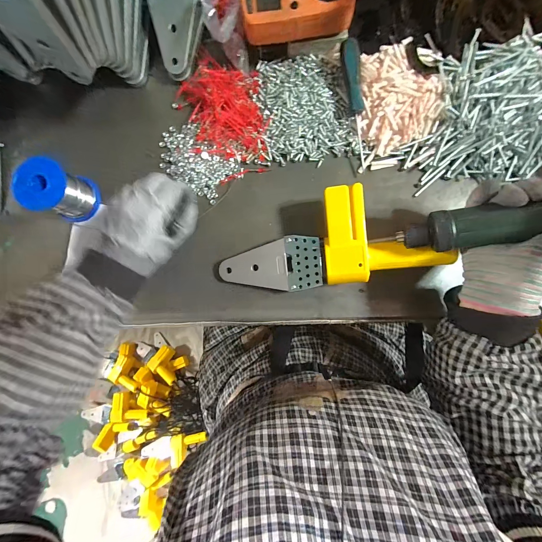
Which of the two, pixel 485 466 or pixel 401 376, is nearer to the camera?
pixel 485 466

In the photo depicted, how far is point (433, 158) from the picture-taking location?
34.1cm

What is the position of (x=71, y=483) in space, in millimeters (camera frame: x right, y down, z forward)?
(-962, 1022, 1263)

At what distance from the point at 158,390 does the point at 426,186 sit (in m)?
1.185

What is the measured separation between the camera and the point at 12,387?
22.7 centimetres

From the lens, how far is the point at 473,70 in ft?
1.072

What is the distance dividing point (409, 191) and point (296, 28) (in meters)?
0.242

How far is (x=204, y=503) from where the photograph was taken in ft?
0.610

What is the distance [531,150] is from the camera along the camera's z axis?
0.328 m

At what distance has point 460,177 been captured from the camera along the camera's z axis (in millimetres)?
345

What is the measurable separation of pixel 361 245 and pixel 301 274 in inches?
3.12

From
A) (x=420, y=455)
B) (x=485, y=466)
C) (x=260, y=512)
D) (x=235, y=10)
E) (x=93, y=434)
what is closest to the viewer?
(x=260, y=512)

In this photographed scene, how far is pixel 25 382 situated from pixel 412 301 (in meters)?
0.492

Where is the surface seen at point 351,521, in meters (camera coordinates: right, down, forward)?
(0.054, 0.167, 0.175)

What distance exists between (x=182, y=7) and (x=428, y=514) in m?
0.566

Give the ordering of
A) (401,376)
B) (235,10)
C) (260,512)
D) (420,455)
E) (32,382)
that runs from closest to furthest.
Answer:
(260,512) < (420,455) < (32,382) < (235,10) < (401,376)

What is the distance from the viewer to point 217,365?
1.644ft

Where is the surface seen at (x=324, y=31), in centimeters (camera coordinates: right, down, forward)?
(6.4, -28.7, 31.3)

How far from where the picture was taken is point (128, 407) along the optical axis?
1.102 metres

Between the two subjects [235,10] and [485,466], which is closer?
[485,466]

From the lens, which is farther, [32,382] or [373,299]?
[373,299]

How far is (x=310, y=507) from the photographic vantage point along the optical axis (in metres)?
0.171

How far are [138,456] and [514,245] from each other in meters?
1.454
